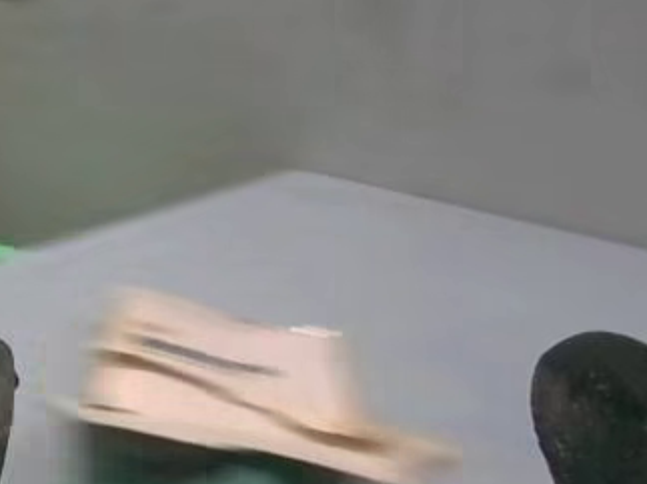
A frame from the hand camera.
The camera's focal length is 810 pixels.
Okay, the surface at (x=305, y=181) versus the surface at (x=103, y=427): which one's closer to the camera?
surface at (x=103, y=427)

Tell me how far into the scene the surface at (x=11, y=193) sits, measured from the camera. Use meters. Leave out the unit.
0.886

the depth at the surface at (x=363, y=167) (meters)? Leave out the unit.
0.823

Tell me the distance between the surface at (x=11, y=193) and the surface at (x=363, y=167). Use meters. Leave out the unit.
0.393

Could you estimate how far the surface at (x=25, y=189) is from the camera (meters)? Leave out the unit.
0.878

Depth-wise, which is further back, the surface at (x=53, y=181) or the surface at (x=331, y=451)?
surface at (x=53, y=181)

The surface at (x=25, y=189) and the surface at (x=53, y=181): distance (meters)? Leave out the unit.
0.041

